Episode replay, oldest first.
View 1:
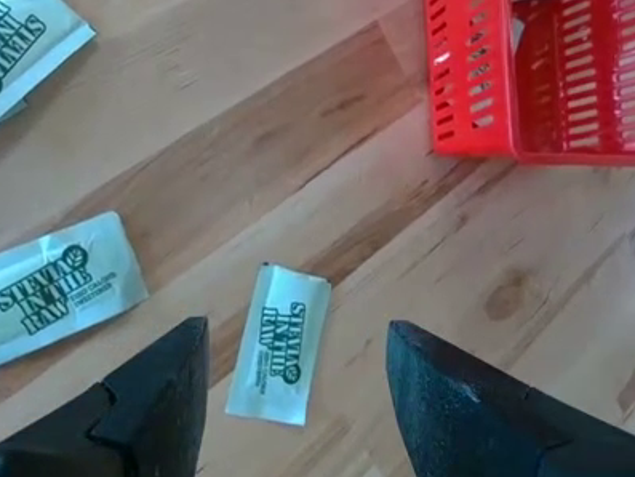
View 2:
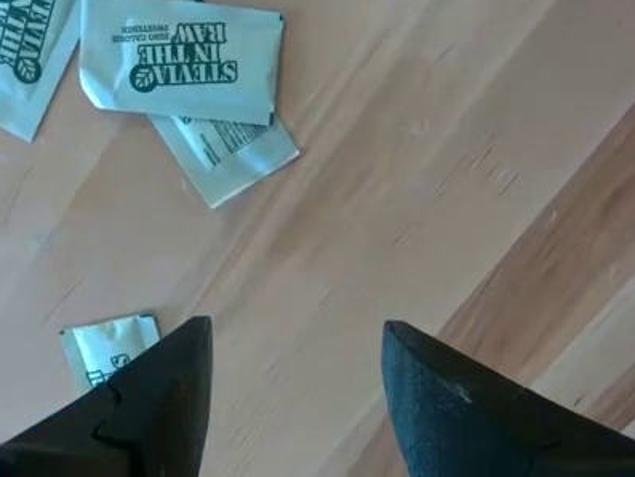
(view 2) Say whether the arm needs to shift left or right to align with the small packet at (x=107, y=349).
Left, I think.
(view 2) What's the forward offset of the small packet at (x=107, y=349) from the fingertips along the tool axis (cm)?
Something like 7.2 centimeters.
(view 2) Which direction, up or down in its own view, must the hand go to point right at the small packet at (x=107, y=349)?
Down, as the camera sees it.
